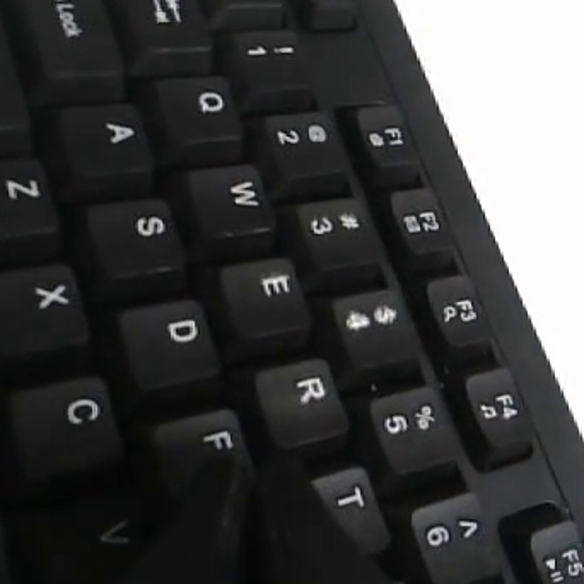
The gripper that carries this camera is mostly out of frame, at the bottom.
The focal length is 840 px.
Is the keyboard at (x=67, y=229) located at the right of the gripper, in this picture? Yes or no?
no
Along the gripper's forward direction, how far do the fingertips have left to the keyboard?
3.3 cm
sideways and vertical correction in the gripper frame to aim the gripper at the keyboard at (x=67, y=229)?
left 2.9 cm, then up 4.1 cm
